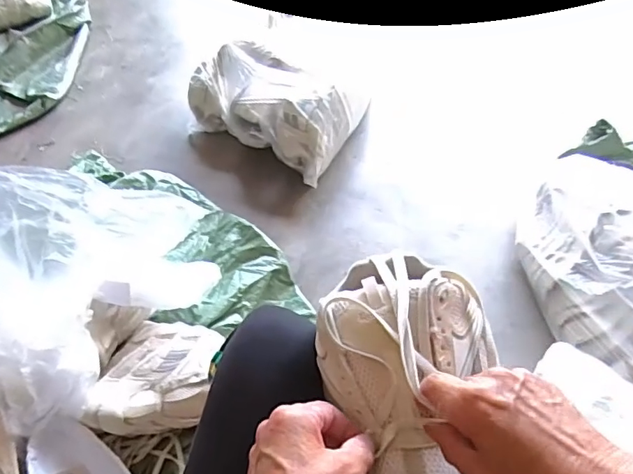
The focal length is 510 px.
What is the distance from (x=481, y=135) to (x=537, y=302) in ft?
1.74

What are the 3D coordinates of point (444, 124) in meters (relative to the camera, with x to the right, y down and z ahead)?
(0.328, -0.292, 1.338)

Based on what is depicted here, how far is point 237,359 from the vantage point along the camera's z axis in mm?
422

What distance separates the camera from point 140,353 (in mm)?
792

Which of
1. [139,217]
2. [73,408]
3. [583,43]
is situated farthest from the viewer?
[583,43]

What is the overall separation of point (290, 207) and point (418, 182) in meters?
0.29

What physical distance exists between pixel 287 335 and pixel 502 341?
58.8 centimetres

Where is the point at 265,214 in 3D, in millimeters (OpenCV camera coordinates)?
(-116, -51, 1134)

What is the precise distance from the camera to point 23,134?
1.44 m

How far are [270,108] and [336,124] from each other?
0.16 m

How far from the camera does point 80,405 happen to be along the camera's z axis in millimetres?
712

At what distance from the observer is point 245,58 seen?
3.998ft

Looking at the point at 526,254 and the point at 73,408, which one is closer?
the point at 73,408

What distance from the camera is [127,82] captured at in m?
1.56

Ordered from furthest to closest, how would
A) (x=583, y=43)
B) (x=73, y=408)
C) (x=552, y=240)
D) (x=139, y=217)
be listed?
(x=583, y=43) > (x=552, y=240) > (x=139, y=217) > (x=73, y=408)

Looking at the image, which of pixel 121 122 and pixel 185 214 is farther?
pixel 121 122

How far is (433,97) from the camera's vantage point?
1381 mm

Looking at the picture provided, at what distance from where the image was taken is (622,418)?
649mm

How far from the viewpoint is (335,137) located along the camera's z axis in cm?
113.1

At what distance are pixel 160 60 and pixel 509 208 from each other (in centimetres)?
115.2

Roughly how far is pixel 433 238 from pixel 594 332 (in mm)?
341

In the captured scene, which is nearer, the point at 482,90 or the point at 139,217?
the point at 139,217

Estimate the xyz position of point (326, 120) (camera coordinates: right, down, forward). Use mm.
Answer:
(22, -257, 1116)
